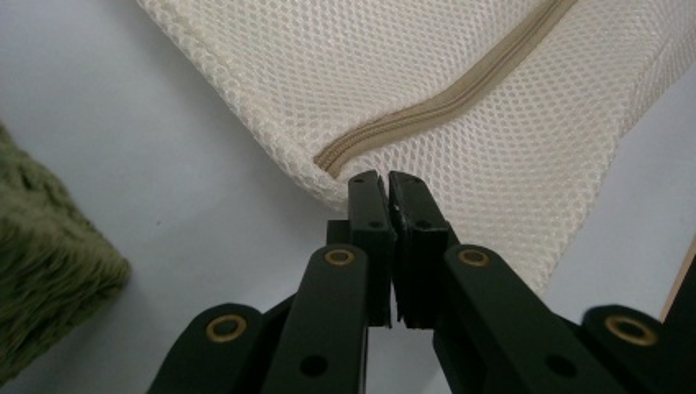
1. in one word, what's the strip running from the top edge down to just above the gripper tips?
zipper
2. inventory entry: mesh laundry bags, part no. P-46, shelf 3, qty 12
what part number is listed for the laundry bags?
P-46
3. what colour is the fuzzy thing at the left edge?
dark olive green
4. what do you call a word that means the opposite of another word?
an antonym
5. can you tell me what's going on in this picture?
a black gripper is reaching over a white mesh fabric item with a tan zipper on a pale surface, with something green and fuzzy off to the left.
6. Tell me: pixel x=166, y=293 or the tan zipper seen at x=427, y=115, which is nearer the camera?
pixel x=166, y=293
